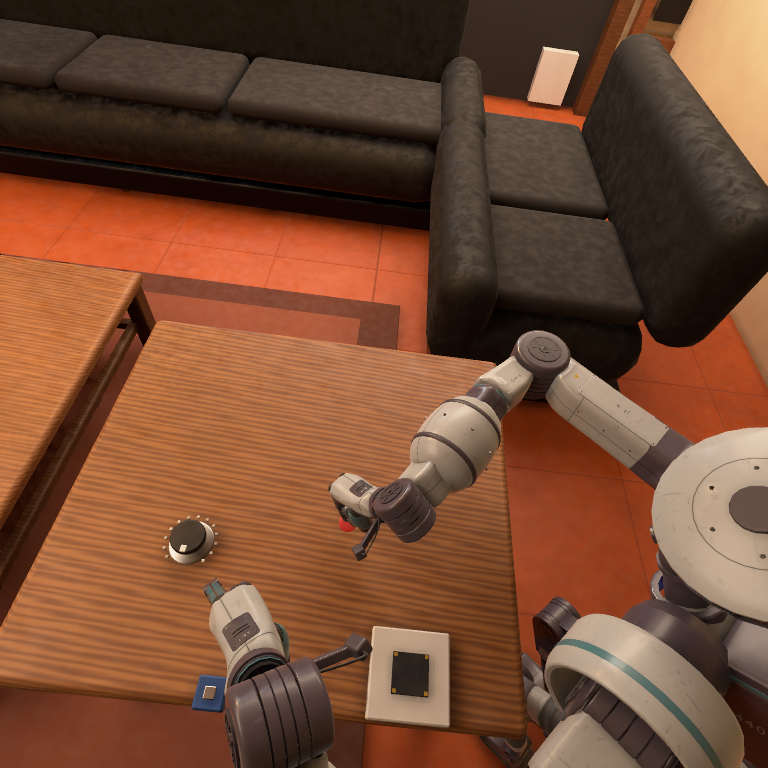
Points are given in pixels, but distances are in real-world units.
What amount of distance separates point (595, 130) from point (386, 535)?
2.622 m

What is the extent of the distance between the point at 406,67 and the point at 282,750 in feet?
11.524

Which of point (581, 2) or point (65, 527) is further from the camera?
point (581, 2)

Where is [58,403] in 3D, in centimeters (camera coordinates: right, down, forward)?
(-106.5, 6.4, 157.3)

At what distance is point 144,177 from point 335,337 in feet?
5.405

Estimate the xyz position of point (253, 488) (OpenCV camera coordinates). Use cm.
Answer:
(-29.8, 23.9, 109.9)

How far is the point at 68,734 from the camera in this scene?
1.398 metres

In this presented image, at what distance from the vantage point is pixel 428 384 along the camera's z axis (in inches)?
52.41

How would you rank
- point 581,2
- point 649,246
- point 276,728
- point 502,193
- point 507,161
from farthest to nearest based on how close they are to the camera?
point 581,2
point 507,161
point 502,193
point 649,246
point 276,728

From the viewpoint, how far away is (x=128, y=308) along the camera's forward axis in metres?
2.037

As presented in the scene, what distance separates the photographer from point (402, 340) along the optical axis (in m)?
2.505

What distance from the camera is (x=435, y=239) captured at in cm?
217.9

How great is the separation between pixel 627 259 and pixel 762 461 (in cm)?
177.6

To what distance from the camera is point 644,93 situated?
7.168 ft

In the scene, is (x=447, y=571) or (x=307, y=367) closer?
(x=447, y=571)

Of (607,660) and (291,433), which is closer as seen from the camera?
(607,660)

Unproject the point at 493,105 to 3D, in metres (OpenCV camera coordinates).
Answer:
(0.988, -2.513, 4.335)

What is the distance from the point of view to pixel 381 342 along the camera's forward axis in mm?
2448

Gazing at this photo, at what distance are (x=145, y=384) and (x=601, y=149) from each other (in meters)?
2.523

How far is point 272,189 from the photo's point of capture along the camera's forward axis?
2.914 metres

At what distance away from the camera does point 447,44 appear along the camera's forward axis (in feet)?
9.612

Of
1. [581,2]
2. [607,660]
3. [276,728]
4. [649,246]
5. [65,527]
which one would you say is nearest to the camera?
[276,728]

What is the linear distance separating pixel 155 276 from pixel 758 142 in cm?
356.1
